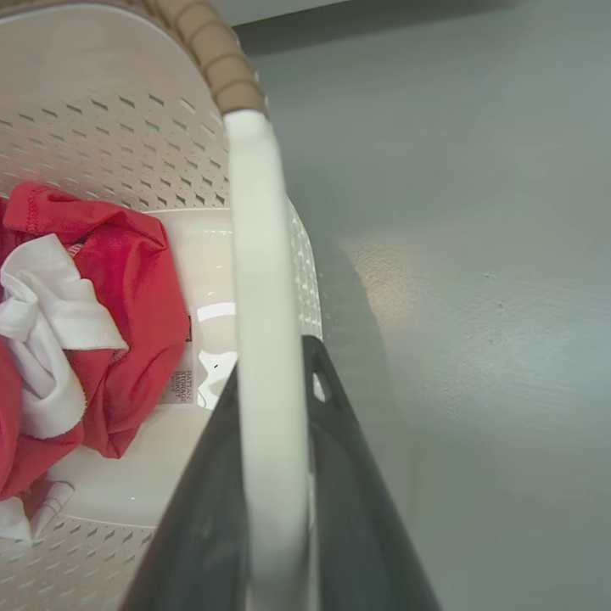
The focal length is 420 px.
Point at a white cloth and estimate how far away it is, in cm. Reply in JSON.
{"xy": [50, 319], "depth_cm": 18.7}
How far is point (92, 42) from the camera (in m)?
0.13
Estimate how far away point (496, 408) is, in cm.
20.0
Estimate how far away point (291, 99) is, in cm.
23.8
